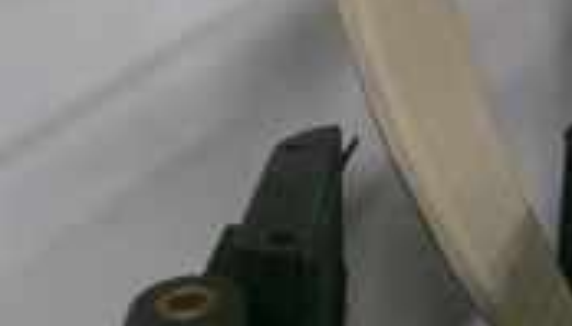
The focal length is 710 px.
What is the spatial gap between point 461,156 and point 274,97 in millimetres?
50

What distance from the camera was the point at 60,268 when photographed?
10.1 centimetres

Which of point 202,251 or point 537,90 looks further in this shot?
point 537,90

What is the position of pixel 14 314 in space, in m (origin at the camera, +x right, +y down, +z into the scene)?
(-0.035, 0.020, 0.098)

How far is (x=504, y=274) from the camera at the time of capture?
0.07 m

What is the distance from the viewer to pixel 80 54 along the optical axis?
0.385ft

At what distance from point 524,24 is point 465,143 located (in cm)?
7.3

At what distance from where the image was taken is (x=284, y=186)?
0.259 feet

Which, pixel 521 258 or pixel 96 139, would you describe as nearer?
pixel 521 258

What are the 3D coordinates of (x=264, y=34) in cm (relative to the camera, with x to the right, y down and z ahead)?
(-0.3, -2.2, 12.5)

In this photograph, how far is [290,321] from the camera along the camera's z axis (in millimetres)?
68

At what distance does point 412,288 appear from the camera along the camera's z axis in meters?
0.10

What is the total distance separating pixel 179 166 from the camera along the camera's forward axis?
0.11m

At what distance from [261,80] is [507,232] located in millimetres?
57

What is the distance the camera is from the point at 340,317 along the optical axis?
0.317 ft

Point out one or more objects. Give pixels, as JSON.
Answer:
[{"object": "hanger", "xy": [422, 60]}]

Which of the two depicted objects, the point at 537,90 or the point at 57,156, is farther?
the point at 537,90
